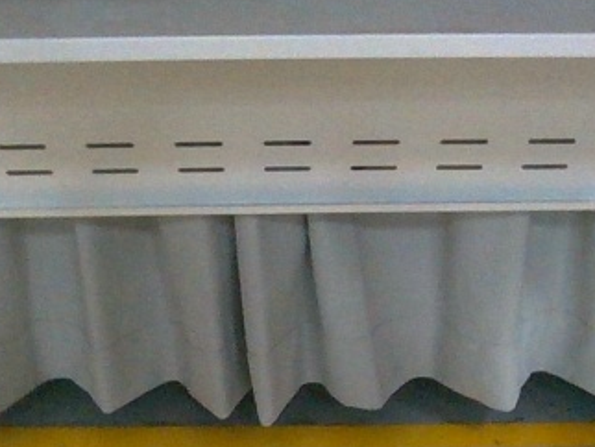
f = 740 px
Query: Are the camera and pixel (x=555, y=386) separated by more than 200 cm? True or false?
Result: False.
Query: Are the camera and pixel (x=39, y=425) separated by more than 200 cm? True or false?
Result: False.
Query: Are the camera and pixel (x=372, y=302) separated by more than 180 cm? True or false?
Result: False.
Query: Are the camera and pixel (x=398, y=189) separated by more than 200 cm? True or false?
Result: False.
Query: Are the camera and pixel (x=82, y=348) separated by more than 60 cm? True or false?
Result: True.
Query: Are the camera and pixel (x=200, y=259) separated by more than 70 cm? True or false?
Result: True.
